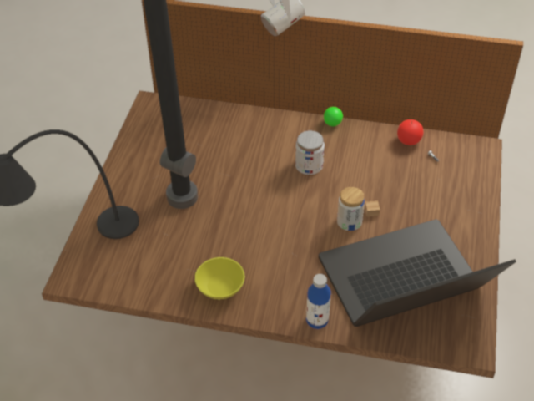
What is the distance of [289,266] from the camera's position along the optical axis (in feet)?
6.995

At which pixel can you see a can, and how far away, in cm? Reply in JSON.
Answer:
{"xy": [279, 17], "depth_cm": 236.4}

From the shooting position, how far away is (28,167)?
3239 mm

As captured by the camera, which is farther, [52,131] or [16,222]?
[16,222]

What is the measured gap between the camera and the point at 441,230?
7.198ft

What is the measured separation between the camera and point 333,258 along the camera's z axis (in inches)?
83.95

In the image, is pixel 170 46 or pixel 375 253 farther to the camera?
pixel 375 253

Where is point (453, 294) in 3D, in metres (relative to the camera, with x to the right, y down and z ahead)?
(0.456, 0.229, 2.040)

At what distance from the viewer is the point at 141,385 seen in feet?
8.507

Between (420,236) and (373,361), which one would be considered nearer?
(420,236)

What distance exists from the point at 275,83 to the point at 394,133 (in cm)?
43.4

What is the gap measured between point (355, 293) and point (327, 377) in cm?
63.8

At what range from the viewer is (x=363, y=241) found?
7.116 ft

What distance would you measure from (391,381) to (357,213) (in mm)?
705

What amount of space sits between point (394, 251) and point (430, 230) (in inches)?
4.99

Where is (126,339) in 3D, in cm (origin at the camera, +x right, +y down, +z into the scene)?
(-45.6, 45.0, 270.6)

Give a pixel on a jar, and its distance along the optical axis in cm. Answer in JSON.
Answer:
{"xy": [309, 153], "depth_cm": 228.4}

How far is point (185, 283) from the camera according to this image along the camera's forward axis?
6.879 feet

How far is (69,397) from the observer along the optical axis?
256.7 cm
